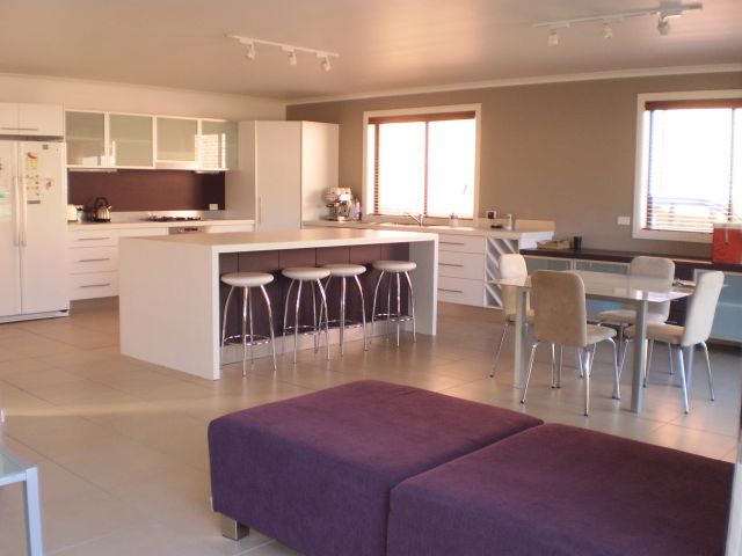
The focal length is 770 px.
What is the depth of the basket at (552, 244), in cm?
748.4
